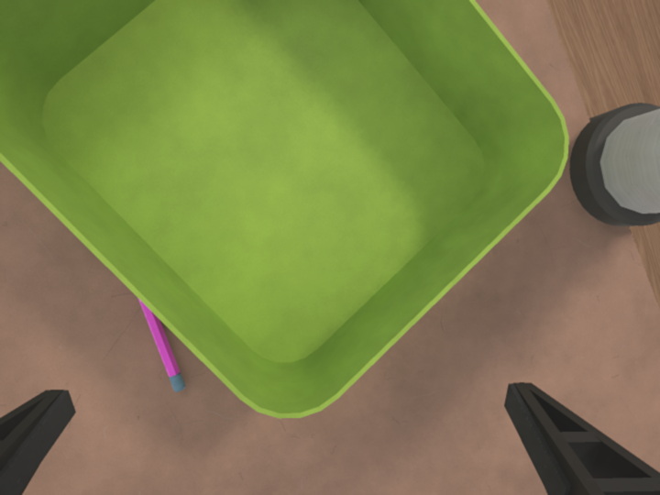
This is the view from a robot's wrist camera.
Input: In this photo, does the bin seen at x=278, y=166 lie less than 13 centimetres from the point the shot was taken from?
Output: No.
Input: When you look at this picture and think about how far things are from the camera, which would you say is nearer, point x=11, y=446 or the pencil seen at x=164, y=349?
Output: It's point x=11, y=446.
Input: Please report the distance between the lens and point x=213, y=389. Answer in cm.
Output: About 29.4 centimetres from the camera.
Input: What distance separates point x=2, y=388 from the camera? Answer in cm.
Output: Looks like 27.5 centimetres.
